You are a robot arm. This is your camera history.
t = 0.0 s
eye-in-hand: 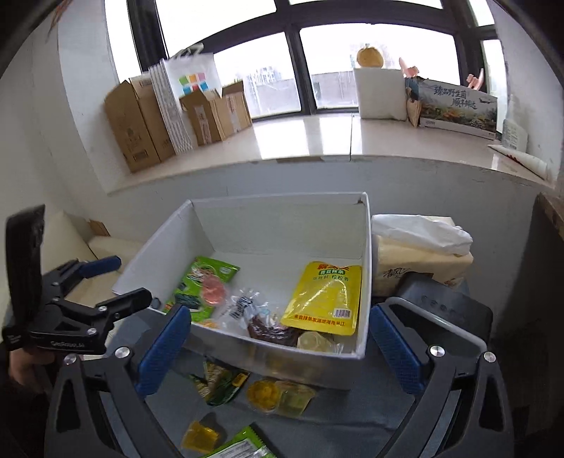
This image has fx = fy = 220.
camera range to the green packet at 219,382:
198 millimetres.
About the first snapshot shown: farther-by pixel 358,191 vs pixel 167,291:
67 millimetres.
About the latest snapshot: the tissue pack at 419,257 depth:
208 millimetres.
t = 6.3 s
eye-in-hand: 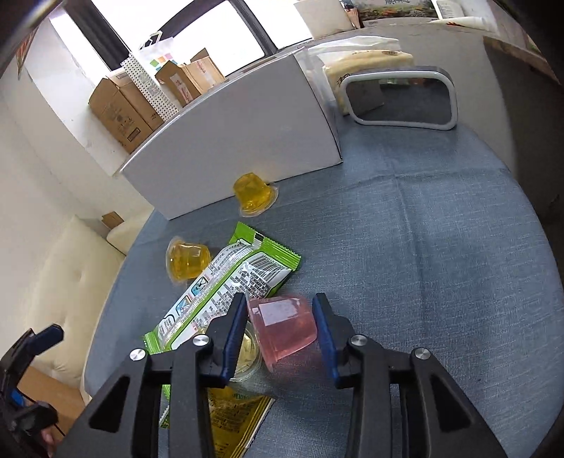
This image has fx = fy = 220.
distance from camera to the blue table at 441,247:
106 millimetres.
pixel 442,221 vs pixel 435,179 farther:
Pixel 435,179.
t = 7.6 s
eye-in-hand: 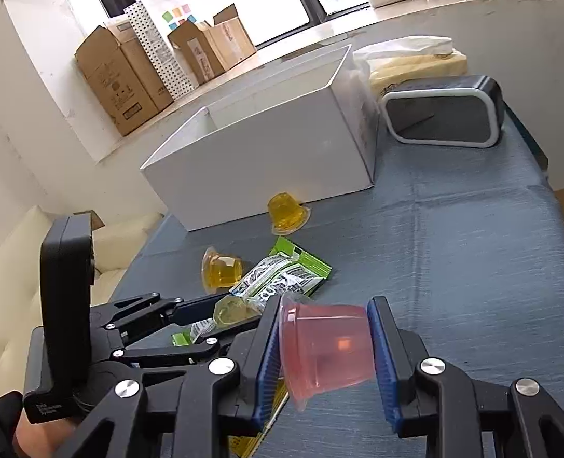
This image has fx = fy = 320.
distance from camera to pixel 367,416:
161 millimetres.
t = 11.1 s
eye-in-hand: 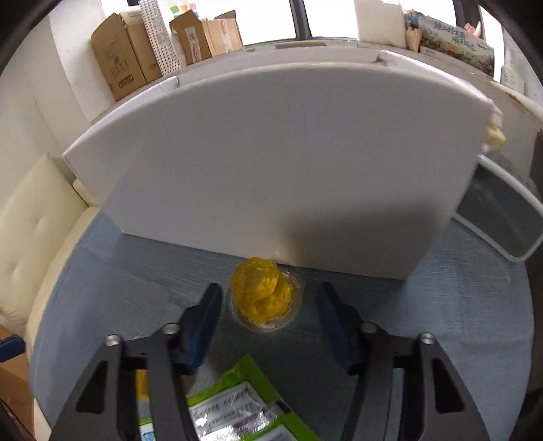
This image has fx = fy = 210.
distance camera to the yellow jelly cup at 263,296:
104 millimetres.
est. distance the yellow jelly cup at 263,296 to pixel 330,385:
64 millimetres.
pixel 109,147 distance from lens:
88 millimetres.
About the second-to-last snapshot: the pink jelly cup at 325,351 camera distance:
97 millimetres.
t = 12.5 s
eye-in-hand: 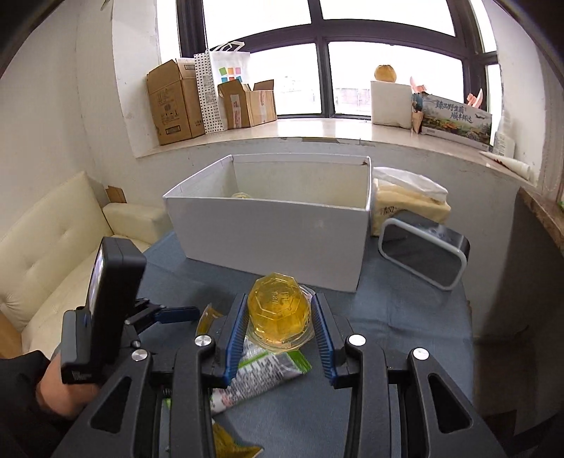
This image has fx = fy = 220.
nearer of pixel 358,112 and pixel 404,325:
Pixel 404,325.
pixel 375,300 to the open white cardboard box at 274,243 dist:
144 millimetres.
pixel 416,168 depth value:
397 millimetres.
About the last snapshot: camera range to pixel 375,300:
244 millimetres.
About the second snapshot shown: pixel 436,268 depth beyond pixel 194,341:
25 millimetres.
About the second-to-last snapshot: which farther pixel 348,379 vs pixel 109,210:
Pixel 109,210.
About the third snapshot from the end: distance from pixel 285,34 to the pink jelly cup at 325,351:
1174 millimetres.
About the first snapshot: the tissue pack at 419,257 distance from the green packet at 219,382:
265 millimetres.
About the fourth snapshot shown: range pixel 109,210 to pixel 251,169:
172 millimetres.
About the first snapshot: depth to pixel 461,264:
189 millimetres.
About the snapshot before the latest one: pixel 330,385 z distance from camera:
88 millimetres.
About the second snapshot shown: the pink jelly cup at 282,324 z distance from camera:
100 millimetres.
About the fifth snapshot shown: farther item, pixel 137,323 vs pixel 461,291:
Pixel 461,291.
